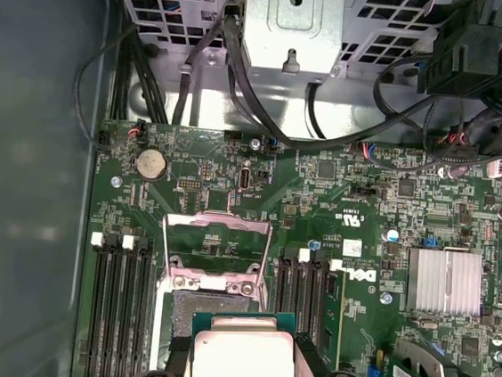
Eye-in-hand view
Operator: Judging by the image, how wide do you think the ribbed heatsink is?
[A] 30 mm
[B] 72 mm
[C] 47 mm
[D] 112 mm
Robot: [C] 47 mm
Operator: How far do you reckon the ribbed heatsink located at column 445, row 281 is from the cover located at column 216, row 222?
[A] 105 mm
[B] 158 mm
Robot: [B] 158 mm
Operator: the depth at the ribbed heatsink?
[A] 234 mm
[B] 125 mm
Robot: [A] 234 mm
